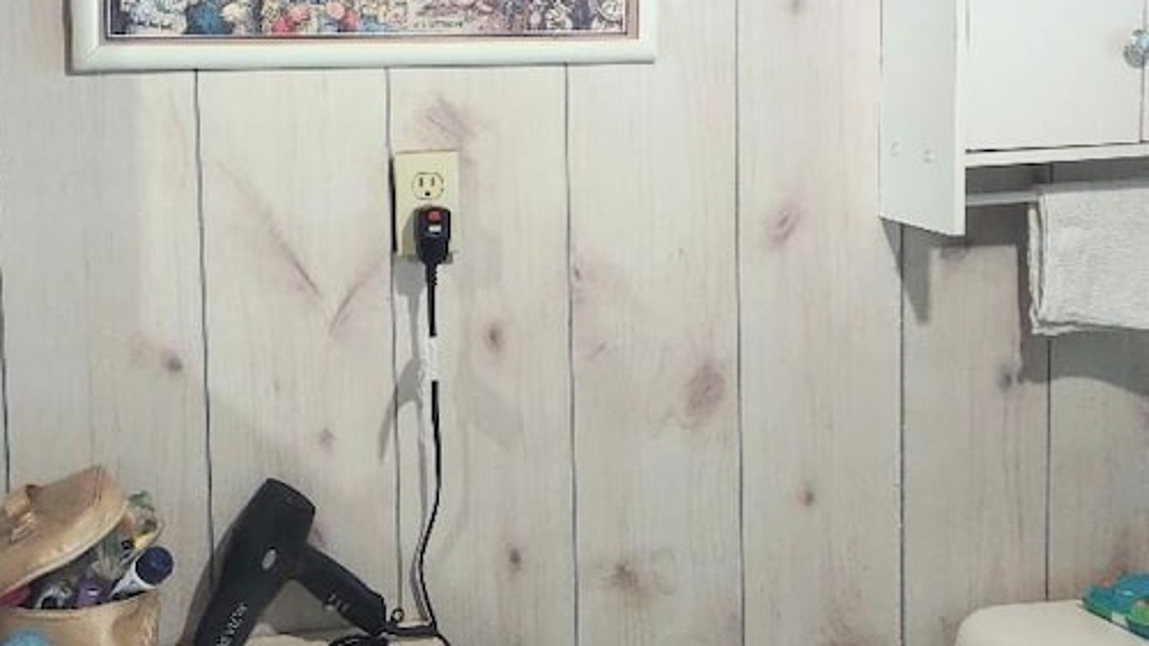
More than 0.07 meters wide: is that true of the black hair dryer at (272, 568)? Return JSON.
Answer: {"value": true}
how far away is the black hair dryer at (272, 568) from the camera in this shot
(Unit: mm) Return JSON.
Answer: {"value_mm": 1771}
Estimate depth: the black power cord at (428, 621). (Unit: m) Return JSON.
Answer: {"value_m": 1.869}
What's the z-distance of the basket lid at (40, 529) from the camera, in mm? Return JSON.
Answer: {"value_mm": 1643}
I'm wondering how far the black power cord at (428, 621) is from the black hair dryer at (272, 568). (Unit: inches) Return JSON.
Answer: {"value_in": 7.5}
